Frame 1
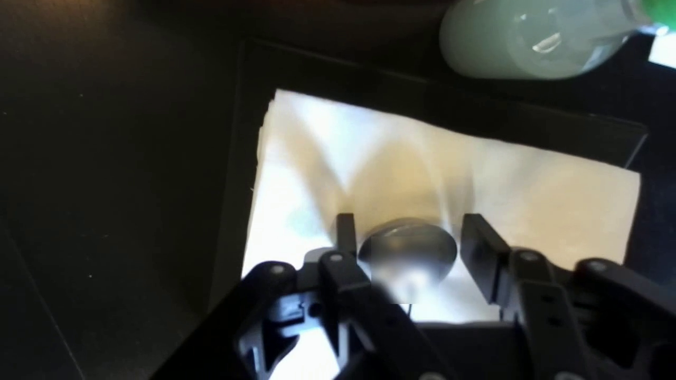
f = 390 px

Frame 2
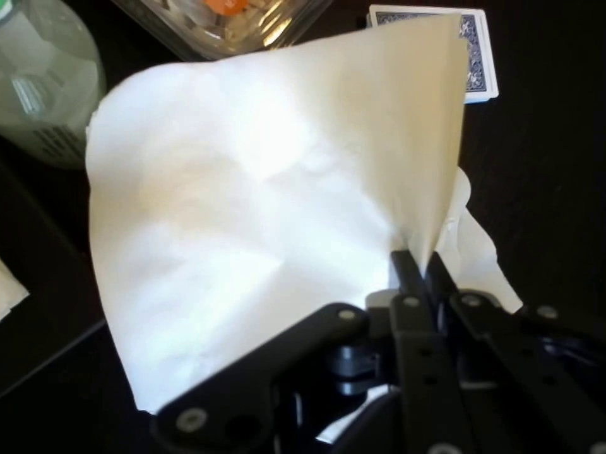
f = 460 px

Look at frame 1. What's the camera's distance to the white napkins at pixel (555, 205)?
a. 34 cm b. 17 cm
b

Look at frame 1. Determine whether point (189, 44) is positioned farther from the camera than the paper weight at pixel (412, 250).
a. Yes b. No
a

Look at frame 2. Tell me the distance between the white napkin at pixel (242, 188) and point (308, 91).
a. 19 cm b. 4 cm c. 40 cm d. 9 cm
b

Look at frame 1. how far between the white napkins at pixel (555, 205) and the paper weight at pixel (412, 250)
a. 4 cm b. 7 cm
b

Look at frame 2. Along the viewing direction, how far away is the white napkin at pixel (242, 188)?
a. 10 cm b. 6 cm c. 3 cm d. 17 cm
d

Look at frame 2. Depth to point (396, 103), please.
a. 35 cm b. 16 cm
b

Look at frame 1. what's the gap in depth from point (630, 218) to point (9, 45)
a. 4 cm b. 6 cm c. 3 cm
b

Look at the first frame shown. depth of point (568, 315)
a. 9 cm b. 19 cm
a

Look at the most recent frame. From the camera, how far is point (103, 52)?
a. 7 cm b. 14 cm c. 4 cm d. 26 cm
d

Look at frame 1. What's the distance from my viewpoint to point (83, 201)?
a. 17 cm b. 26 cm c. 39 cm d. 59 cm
b

